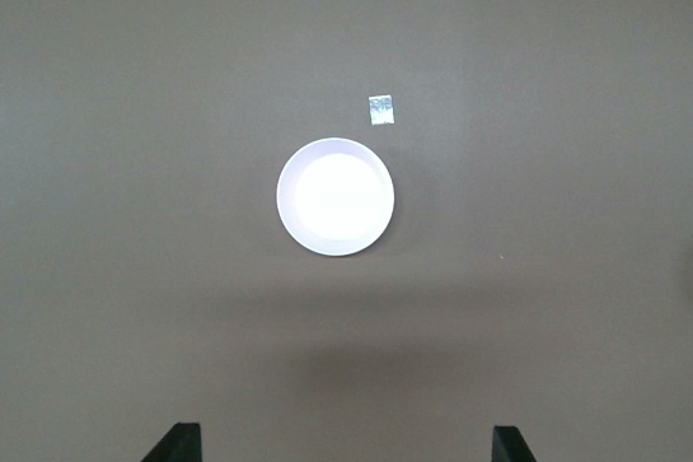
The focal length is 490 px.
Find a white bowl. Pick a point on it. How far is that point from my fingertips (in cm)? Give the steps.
Where the fingertips would meet: pixel (349, 435), depth ≈ 16.4 cm
White bowl: pixel (335, 186), depth ≈ 54.1 cm
Forward = object depth - fingertip depth = 54.1 - 16.4 = 37.7 cm
Right of the fingertips ≈ -3.9 cm
Down from the fingertips ≈ -13.0 cm
Distance = sqrt(forward^2 + right^2 + down^2) = sqrt(37.7^2 + (-3.9)^2 + (-13.0)^2) = 40.1 cm
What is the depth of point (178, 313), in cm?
55.9
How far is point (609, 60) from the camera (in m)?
0.53
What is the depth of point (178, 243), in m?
0.55
